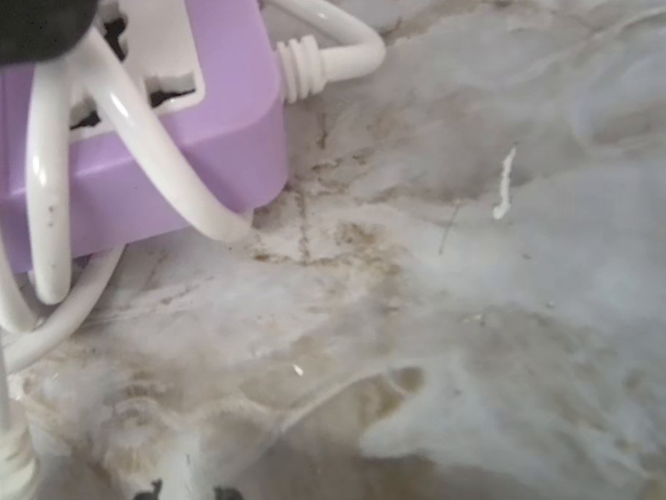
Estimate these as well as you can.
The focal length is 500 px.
Measure the point at x=161, y=378 to the point at x=566, y=260, straight line. [inches]
about 3.8 inches
In terms of distance from the camera, does the point at x=566, y=260 exceed the point at x=162, y=30?
yes
What's the camera depth reading for the point at x=15, y=492 (inches)?
about 3.3 inches
whether the point at x=368, y=62 is farther from the viewer than the point at x=218, y=420
yes
How far from the camera would you say the point at x=161, y=378 is (inches)?
about 4.7 inches
How far apart, point to point, are the point at x=218, y=420 and the point at x=368, y=62 (inches)?
about 3.6 inches
What is the depth value of the point at x=532, y=153 (inches)?
about 5.5 inches
